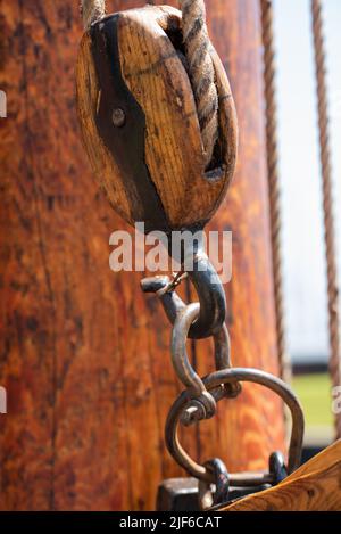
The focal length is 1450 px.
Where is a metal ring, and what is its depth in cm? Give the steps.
Location: (233, 379)
Edge pixels: (166, 441), (301, 409)
Span in the image = √((301 - 166)² + (441 - 409)²) = 139 px
True span ≈ 12.2 cm
Distance from the camera = focal length · true span / span in the image = 1450 · 12.2 / 139 = 127.3 cm
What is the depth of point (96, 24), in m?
1.226
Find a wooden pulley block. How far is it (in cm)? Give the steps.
Location: (151, 122)
Edge pixels: (119, 13), (183, 227)
Span in the image = √((183 - 119)² + (227 - 13)²) = 223 px
True span ≈ 18.6 cm
Distance from the camera = focal length · true span / span in the image = 1450 · 18.6 / 223 = 120.9 cm
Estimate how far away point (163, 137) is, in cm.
119.5
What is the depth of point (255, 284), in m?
1.619
